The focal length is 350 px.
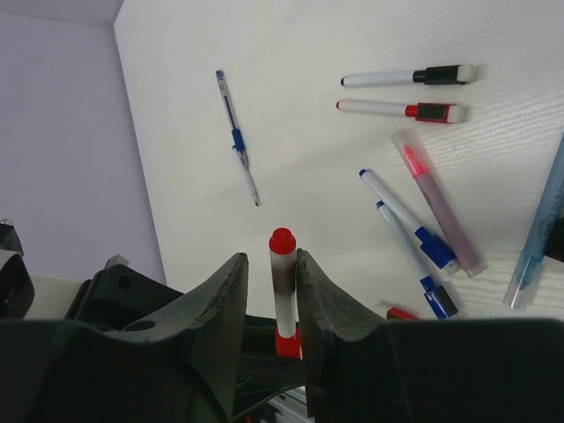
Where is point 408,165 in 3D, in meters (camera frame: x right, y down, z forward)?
(0.095, -0.037, 0.263)

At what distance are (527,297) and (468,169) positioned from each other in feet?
0.296

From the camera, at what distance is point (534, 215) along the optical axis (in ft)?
0.682

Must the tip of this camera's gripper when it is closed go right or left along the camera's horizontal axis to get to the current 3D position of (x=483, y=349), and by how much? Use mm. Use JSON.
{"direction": "right", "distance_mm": 24}

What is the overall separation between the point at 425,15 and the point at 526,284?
0.631 ft

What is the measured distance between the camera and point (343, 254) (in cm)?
34.5

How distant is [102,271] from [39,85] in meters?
0.706

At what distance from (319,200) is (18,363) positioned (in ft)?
1.096

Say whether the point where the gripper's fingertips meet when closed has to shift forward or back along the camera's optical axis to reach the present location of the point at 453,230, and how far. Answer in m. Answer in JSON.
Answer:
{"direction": "forward", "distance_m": 0.096}

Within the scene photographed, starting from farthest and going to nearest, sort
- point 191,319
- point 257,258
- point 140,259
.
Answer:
1. point 140,259
2. point 257,258
3. point 191,319

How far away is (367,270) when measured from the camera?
32.3 centimetres

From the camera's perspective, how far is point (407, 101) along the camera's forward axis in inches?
10.31

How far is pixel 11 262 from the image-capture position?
150 mm

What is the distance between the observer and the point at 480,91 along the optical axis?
22.2 centimetres

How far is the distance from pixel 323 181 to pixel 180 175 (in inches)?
14.58

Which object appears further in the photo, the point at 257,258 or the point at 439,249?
the point at 257,258

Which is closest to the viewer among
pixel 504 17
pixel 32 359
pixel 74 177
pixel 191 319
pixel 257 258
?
pixel 32 359

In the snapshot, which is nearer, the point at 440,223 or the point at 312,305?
the point at 312,305

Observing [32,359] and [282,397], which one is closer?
[32,359]

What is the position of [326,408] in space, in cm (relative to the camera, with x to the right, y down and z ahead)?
(0.8, 3.7, 6.7)

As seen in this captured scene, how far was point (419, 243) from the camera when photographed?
0.901ft

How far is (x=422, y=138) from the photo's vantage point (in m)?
0.258

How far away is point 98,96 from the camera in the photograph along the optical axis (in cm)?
75.7

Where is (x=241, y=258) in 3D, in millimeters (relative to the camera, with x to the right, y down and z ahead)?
(-16, 17, 133)

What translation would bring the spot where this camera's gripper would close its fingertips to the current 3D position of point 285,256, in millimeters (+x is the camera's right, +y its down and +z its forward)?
(6, -3, -15)

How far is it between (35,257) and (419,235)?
0.710 meters

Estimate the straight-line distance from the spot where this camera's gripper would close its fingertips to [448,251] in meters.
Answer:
0.161
